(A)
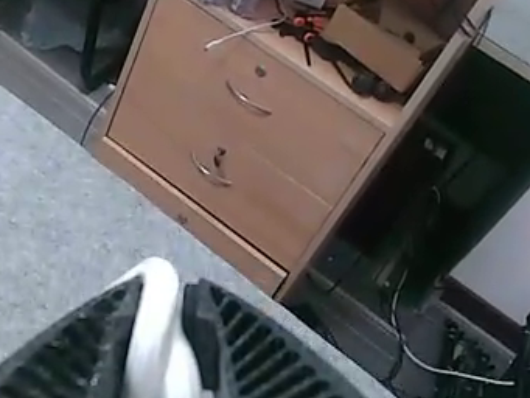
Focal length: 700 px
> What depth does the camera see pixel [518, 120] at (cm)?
Approximately 145 cm
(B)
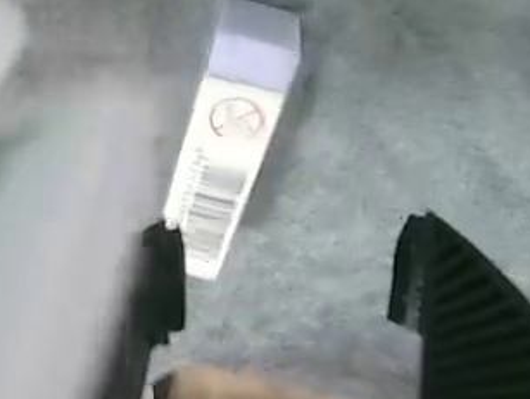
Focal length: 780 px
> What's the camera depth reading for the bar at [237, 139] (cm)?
Approximately 15 cm
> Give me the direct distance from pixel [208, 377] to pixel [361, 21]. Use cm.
Approximately 12 cm
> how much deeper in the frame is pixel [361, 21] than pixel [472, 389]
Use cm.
Approximately 5 cm
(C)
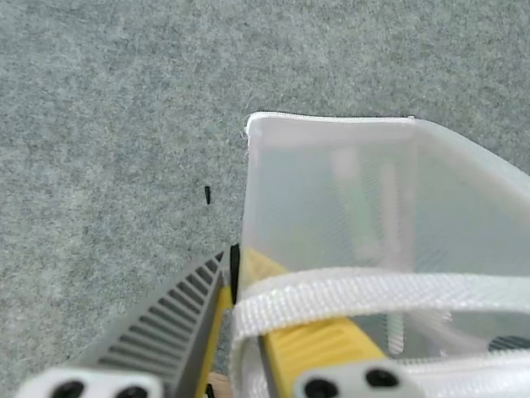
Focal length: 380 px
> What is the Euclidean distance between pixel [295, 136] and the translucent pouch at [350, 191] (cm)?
Approximately 5 cm
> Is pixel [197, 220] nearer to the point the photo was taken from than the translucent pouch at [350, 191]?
No
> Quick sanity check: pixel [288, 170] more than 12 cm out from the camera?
Yes
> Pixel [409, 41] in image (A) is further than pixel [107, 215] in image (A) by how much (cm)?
Approximately 70 cm
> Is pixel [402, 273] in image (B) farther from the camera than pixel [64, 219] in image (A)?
No
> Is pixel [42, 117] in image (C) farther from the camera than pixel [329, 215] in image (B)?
Yes
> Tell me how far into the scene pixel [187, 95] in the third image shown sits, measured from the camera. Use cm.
Approximately 27 cm
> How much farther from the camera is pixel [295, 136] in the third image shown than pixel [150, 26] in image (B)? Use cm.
7 cm
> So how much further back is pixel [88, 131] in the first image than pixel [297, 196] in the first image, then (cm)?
Approximately 43 cm
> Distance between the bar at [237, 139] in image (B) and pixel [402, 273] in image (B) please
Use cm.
Approximately 4 cm
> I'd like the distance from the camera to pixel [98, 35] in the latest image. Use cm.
Approximately 26 cm
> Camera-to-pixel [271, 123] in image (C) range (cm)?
Approximately 25 cm
